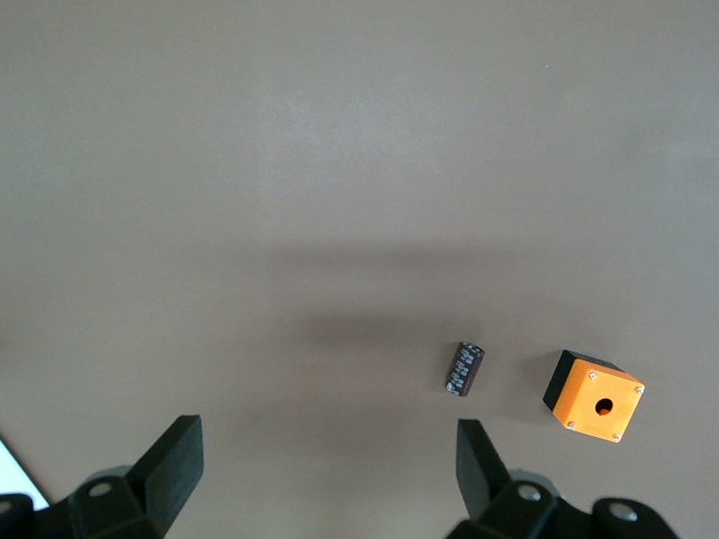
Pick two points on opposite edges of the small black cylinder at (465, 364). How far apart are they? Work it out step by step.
Actual span ≈ 6.8 cm
Edge pixels: (454, 395), (473, 343)
Span in the image = √((473 − 454)² + (395 − 343)²) = 55 px
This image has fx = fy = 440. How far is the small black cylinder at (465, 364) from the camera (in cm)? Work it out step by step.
Distance = focal length × actual span / span in the image = 440 × 6.8 / 55 = 54.4 cm
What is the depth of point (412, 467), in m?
0.582
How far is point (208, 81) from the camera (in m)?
0.483
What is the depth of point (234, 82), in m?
0.483
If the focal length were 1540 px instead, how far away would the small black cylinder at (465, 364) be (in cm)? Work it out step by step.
Distance = focal length × actual span / span in the image = 1540 × 6.8 / 55 = 190.4 cm
